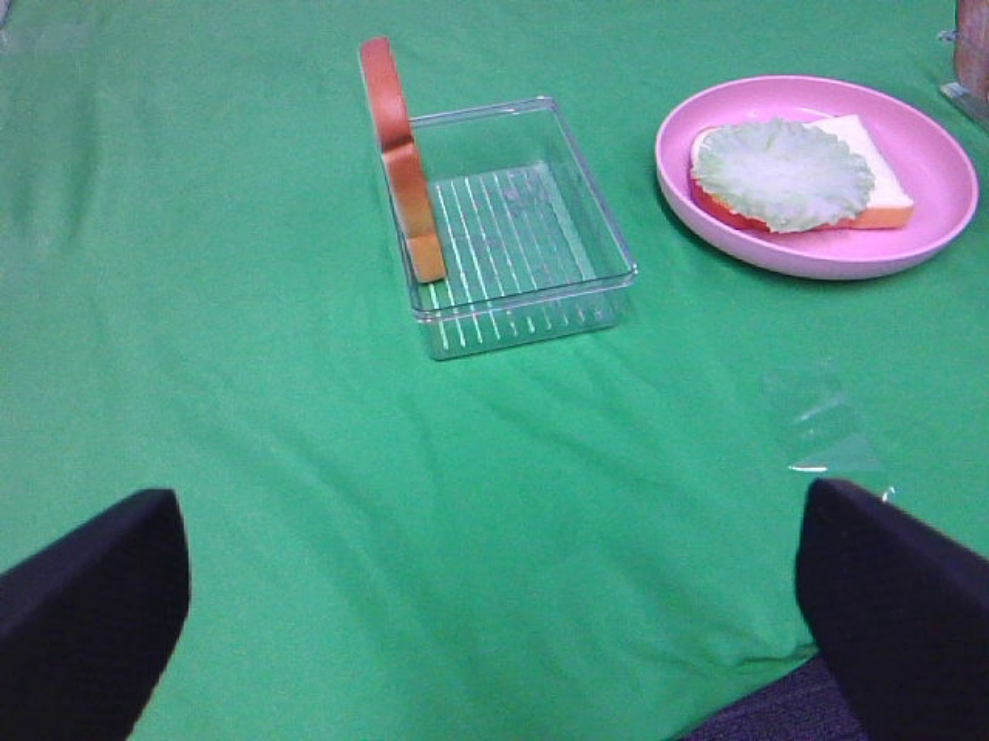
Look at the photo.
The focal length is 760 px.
- gripper-frame vertical shift to the standing bread @ [393, 156]: Up: 1.5 cm.
- fingertip advance needed to reach the standing bread @ [393, 156]: 33.4 cm.
- sideways offset of the standing bread @ [393, 156] from fingertips: Left: 5.0 cm.
